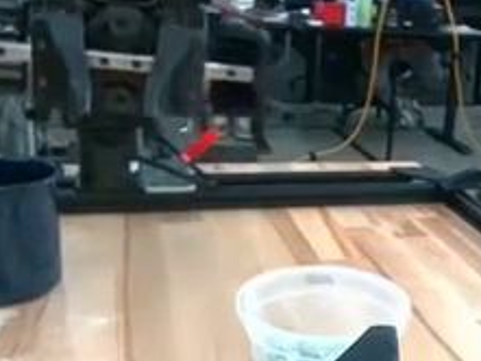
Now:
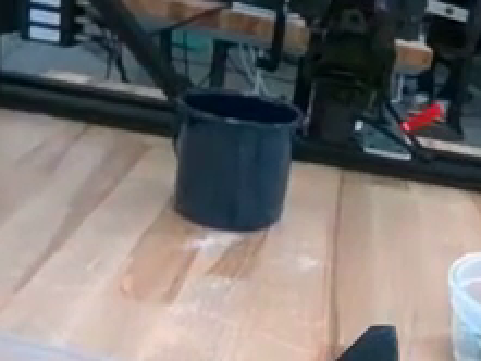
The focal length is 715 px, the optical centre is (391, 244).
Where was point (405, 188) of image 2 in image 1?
[198, 218]
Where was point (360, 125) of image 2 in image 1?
[135, 165]
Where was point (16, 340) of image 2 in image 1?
out of view
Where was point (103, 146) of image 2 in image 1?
out of view
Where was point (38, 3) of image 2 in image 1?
out of view
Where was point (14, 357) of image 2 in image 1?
out of view
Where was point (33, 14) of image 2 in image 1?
out of view
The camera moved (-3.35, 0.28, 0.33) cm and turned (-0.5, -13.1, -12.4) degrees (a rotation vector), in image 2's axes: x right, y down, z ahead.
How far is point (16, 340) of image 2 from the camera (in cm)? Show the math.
Same point in image 1: out of view, so can't triangulate
Depth by eye ≈ 37.5 cm
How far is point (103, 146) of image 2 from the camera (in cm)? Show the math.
Same point in image 1: out of view, so can't triangulate
Depth by eye ≈ 65.6 cm
